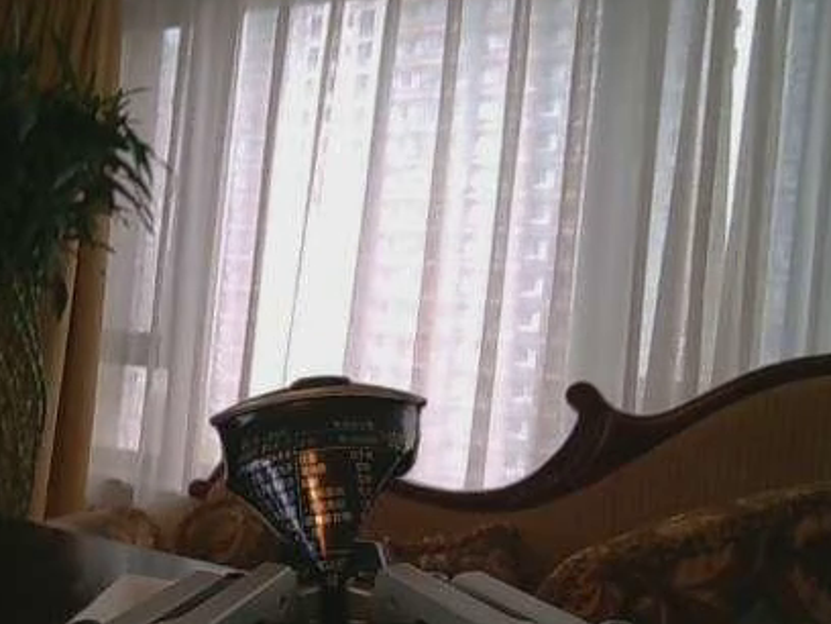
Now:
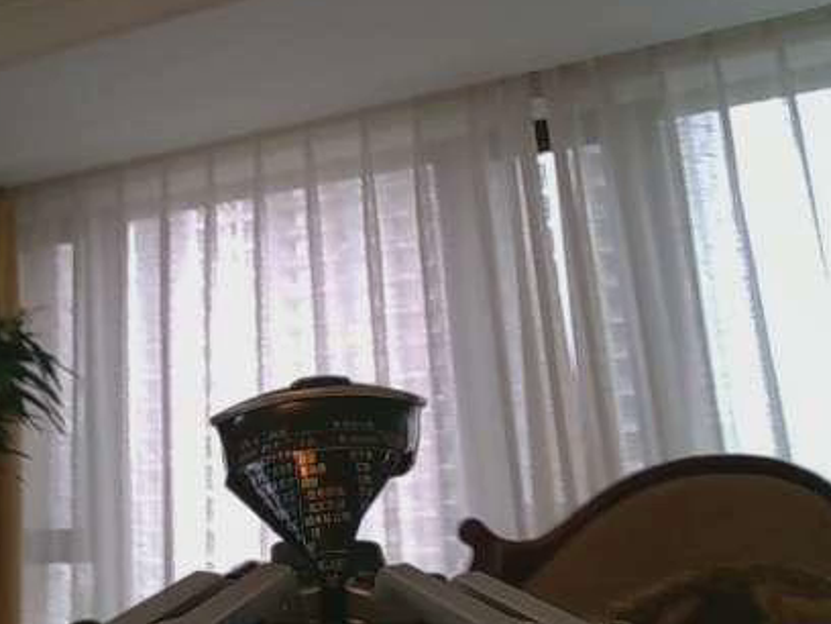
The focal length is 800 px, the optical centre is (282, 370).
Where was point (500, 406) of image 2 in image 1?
[630, 267]
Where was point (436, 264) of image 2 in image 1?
[589, 89]
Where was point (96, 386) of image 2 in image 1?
[190, 188]
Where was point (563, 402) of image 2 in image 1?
[705, 272]
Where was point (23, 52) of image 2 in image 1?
out of view
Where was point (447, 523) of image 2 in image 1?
[546, 384]
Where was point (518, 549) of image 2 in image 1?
[630, 424]
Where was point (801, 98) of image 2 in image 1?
out of view
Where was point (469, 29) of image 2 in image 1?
out of view
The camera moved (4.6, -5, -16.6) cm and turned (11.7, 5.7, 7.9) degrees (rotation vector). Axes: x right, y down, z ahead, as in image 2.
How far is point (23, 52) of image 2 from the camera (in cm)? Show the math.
Same point in image 1: out of view, so can't triangulate
Estimated depth ~ 218.2 cm
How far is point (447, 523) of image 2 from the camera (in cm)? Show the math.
Same point in image 1: (546, 384)
Lens distortion: small
Corrected for the turn = (546, 384) rotated by (-11.7, -5.7, -7.9) degrees = (475, 516)
Parallax in x = 475 - 447 = 28 px
Pixels from centre = 475 - 282 = 193 px
Depth = (focal length * move right - pixels from centre * move ahead) / parallax = (800 * 4.6 - 193 * (-16.6)) / 28 = (3680 - (-3203.8)) / 28 = 6883.8 / 28 = 245.8 cm
